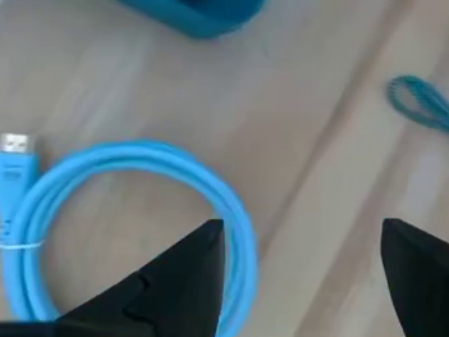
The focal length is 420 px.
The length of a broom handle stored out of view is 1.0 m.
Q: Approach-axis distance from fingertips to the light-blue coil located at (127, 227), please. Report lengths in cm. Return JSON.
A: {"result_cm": 11.0}
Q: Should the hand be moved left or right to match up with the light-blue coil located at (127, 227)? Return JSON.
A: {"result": "left"}
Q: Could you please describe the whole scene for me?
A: A light-blue cable with a metal-tipped connector lies coiled on a pale wood-grained surface at the left. Part of a darker blue, container-like object is visible at the top, and a looped teal cord is at the right. Two black gripper fingers reach in from the bottom and the right.
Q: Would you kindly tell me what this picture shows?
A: It shows a coiled light-blue cable on a wood-grained surface, with a blue object at the top, a small teal cord loop at the right and dark gripper fingers at the lower edge.
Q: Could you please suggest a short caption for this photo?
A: Coiled blue cable on a wooden surface
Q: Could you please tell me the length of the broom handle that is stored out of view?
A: 1.0 m
